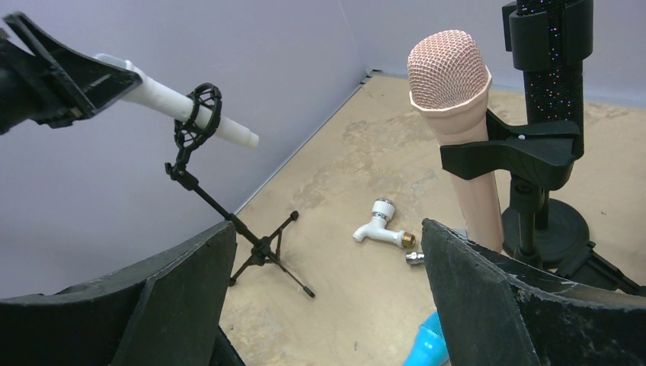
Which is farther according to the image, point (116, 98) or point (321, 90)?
point (321, 90)

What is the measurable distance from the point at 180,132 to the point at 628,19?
0.658 m

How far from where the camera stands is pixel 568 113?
0.252 m

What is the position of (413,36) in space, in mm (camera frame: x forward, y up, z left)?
(770, 352, -197)

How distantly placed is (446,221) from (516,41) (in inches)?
13.60

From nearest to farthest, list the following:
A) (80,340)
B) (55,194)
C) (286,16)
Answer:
(80,340)
(55,194)
(286,16)

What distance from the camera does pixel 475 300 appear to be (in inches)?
3.65

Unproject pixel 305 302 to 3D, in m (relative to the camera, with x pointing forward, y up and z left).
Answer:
(0.559, -0.194, 0.041)

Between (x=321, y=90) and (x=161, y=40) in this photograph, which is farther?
(x=321, y=90)

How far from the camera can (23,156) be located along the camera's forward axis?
562 millimetres

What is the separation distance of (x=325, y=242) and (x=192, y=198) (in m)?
0.361

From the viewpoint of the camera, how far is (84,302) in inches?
2.34

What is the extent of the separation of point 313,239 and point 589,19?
20.24 inches

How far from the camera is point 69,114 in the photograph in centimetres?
32.5

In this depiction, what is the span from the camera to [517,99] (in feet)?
2.100

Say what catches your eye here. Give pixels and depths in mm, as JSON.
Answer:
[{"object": "pink microphone", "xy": [455, 130], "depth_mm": 213}]

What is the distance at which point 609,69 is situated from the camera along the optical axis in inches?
21.12

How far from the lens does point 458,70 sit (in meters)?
0.184
